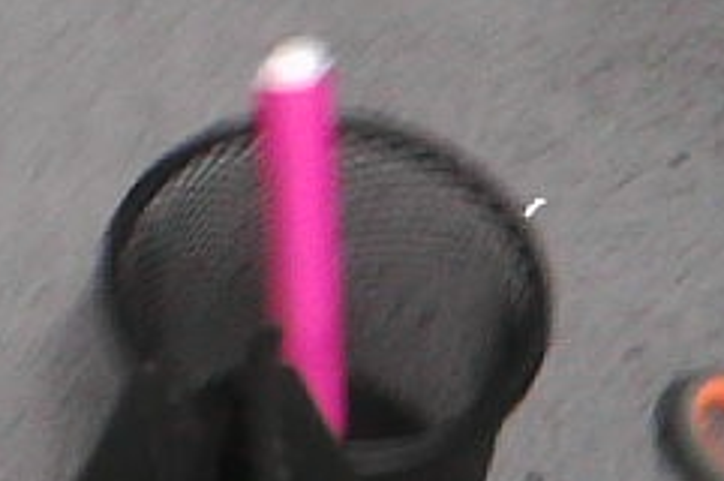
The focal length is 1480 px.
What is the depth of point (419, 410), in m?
0.353
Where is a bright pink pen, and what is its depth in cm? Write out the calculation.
Pixel: (292, 79)
Edges: (265, 238), (340, 235)
Apparent span = √((340 - 265)² + (238 - 235)²) = 75 px
Real span ≈ 1.6 cm
Distance = focal length · real span / apparent span = 1480 · 1.6 / 75 = 31.6 cm
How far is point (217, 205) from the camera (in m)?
0.314
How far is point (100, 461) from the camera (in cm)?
9.4
